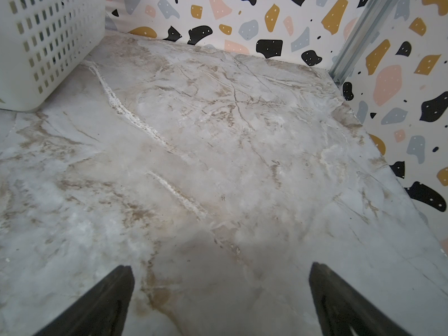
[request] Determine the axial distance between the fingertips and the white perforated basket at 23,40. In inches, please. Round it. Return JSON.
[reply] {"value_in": 5}
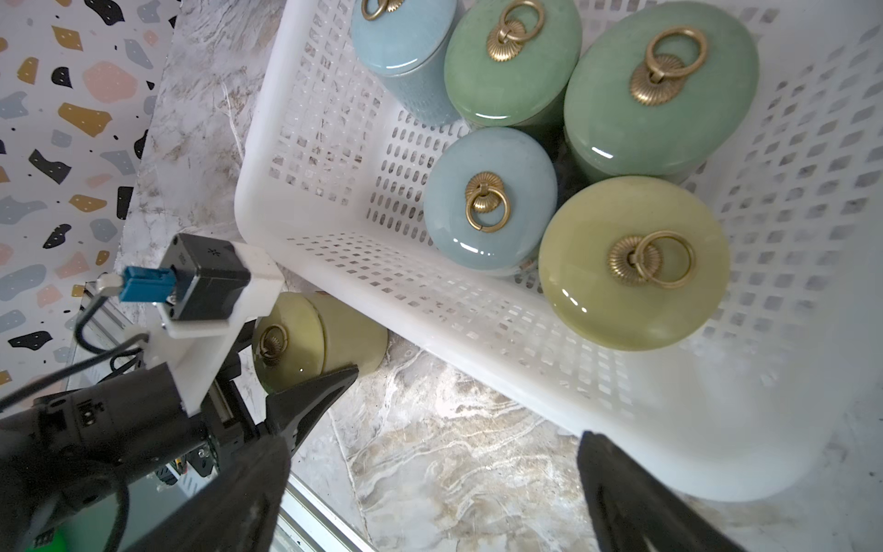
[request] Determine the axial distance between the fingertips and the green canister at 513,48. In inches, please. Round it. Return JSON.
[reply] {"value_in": 6}
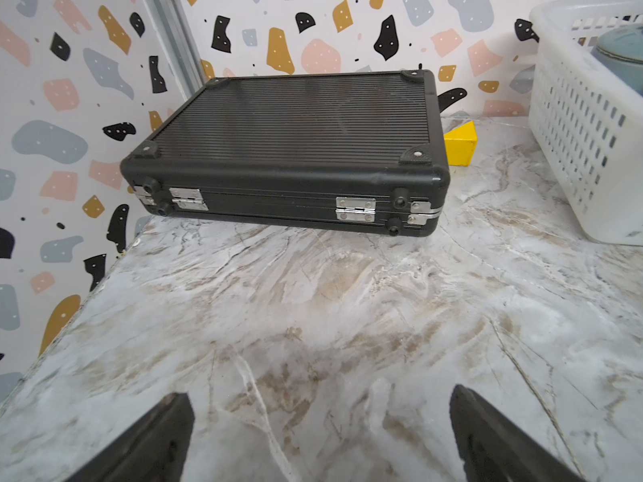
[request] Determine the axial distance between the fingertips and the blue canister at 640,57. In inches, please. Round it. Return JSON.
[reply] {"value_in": 8}
